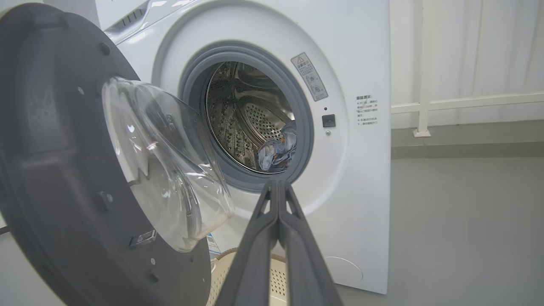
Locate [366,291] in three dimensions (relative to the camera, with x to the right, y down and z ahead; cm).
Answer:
(23.5, 33.7, 49.2)

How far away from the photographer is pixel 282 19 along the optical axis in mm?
304

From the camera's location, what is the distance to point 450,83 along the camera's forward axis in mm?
888

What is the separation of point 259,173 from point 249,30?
346 mm

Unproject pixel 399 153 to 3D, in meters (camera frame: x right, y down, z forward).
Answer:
(0.642, 0.007, 1.020)

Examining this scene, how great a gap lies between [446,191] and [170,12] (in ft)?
3.260

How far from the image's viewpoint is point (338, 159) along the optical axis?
37.7cm

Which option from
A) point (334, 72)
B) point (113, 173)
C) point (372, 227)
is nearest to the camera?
point (113, 173)

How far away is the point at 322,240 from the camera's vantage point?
1.524 feet

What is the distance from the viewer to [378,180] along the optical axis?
345 mm

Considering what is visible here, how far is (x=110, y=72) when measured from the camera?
217 mm

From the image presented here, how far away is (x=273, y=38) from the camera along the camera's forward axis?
1.075 ft

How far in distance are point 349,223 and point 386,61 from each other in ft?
0.974

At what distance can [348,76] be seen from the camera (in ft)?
0.970

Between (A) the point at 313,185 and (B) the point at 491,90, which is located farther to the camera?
(B) the point at 491,90

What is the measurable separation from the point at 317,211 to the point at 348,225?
2.60 inches

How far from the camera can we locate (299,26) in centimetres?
29.1

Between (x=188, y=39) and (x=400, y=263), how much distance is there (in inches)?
28.56

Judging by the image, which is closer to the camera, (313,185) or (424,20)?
(313,185)

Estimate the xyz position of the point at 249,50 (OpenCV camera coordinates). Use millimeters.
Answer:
(-34, -172, 351)

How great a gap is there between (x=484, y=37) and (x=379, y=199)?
0.933m

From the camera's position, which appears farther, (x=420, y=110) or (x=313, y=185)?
(x=420, y=110)

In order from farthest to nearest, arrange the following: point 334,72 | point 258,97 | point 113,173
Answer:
point 258,97
point 334,72
point 113,173
